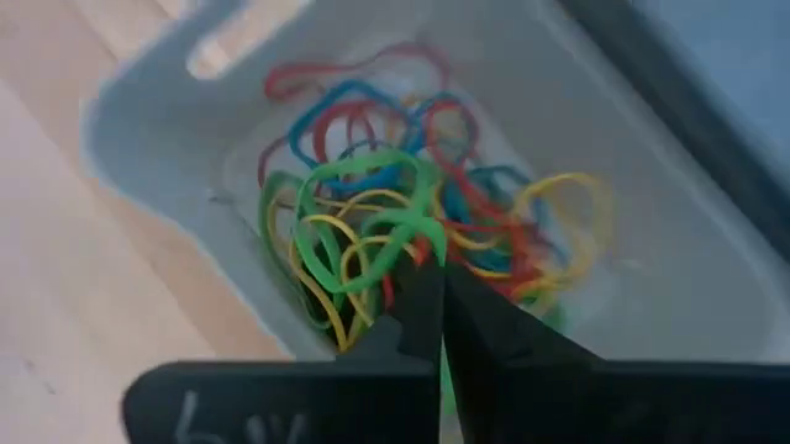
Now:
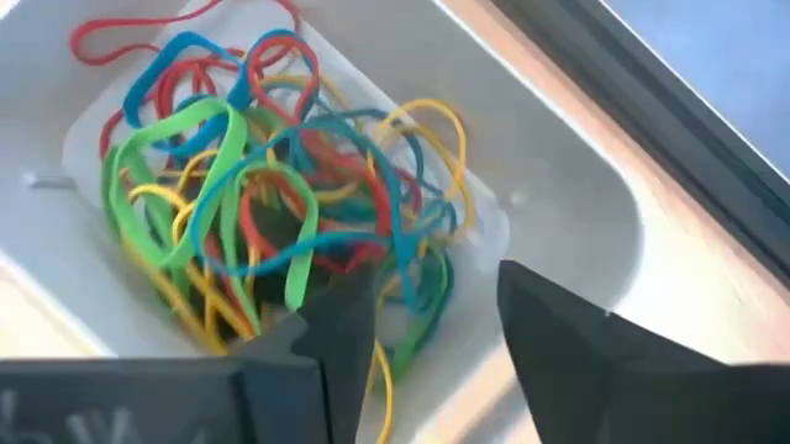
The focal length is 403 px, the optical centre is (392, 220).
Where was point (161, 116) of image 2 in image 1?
[318, 148]
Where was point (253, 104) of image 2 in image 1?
[419, 153]
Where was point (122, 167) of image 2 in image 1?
[291, 193]
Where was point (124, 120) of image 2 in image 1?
[286, 149]
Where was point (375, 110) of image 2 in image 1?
[512, 169]
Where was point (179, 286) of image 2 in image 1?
[337, 309]
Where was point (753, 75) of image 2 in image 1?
out of view
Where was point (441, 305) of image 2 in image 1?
hidden
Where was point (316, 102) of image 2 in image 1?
[468, 158]
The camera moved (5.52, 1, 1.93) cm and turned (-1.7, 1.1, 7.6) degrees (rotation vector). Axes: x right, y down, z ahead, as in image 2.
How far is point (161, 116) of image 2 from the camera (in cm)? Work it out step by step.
In image 1: (318, 148)
Lens distortion: small
Without the rotation = (318, 148) rotated by (1.7, -1.1, -7.6) degrees = (300, 146)
Parallax in x = 300 − 161 = 139 px
Pixels from centre = 300 − 392 = -92 px
Depth = (focal length × move right − pixels from centre × move ahead) / parallax = (403 × 5.52 − (-92) × 1.93) / 139 = (2224.56 − (-177.56)) / 139 = 2402.12 / 139 = 17.3 cm
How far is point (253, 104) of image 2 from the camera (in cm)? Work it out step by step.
In image 1: (419, 153)
Lens distortion: small
Without the rotation = (419, 153) rotated by (1.7, -1.1, -7.6) degrees = (401, 138)
Parallax in x = 401 − 253 = 148 px
Pixels from centre = 401 − 392 = 9 px
Depth = (focal length × move right − pixels from centre × move ahead) / parallax = (403 × 5.52 − 9 × 1.93) / 148 = (2224.56 − 17.37) / 148 = 2207.19 / 148 = 14.9 cm
